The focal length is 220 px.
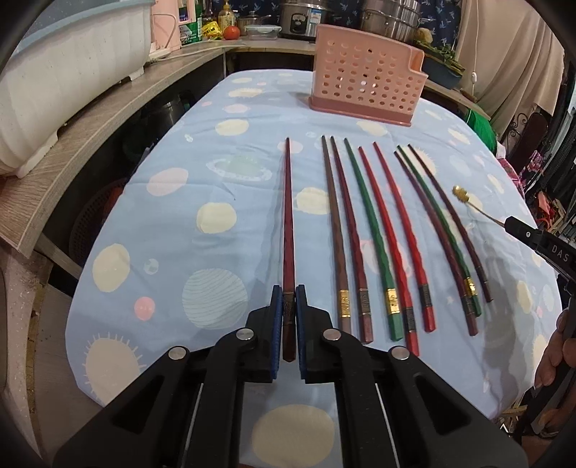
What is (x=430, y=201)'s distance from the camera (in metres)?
0.216

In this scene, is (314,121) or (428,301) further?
(314,121)

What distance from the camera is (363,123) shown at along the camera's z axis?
300mm

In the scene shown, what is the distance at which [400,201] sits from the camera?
206mm

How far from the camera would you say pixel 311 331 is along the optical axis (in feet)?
0.256

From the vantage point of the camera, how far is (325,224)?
188 millimetres

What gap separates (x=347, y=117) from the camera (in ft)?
1.005

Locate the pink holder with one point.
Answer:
[363, 79]

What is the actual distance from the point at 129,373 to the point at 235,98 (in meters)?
0.413

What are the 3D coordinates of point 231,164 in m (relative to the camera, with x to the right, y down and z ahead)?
(-0.062, -0.075, 0.225)

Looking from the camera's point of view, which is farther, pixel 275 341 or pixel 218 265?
pixel 218 265

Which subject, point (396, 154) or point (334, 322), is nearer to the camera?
point (334, 322)

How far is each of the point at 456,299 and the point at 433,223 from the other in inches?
3.32

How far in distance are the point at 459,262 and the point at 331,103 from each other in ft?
0.958

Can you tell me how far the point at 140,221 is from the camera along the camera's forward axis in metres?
0.177

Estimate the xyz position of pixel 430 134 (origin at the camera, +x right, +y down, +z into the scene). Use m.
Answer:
(0.259, -0.181, 0.315)

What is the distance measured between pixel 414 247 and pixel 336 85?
26.8 centimetres

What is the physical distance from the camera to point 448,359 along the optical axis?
0.122 metres
